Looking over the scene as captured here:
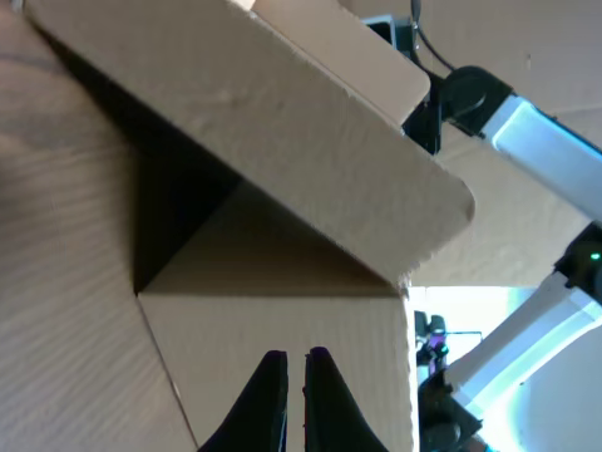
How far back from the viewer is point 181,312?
0.525 ft

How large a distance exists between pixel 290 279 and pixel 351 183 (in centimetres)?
5.4

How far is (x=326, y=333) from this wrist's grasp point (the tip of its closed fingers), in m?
0.052

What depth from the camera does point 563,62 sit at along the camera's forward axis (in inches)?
34.23

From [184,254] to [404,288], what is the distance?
10.0 cm

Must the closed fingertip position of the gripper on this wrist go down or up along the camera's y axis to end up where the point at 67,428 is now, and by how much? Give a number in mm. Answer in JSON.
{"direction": "down", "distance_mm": 30}

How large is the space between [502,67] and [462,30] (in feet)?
0.389

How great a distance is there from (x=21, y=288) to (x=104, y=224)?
3.9 cm

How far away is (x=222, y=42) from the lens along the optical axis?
0.331 ft

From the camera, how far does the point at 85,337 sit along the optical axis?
0.443 ft

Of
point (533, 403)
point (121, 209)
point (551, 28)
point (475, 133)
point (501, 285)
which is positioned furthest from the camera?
point (533, 403)

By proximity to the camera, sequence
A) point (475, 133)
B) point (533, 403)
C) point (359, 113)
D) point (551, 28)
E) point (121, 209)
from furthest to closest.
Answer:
point (533, 403), point (551, 28), point (475, 133), point (121, 209), point (359, 113)

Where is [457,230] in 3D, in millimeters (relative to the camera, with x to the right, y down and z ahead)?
(41, 1, 109)

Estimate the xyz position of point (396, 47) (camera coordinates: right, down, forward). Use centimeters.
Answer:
(9.0, -16.9, 38.6)

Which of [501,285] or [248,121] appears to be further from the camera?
[501,285]

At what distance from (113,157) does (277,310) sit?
0.279 feet

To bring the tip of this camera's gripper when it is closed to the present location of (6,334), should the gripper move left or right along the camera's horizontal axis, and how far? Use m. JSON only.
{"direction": "left", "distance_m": 0.077}

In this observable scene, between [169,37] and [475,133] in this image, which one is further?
[475,133]

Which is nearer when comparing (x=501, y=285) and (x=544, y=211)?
(x=544, y=211)

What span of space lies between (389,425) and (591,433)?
328.0cm

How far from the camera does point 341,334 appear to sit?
0.144m

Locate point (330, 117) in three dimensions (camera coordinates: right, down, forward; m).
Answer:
(0.007, -0.027, 0.103)

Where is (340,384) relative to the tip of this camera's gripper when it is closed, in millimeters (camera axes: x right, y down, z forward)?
(10, -5, -20)

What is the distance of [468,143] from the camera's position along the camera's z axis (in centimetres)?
92.0

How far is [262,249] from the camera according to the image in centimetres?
17.5

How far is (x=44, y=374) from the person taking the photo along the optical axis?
0.389ft

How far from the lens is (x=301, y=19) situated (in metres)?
0.280
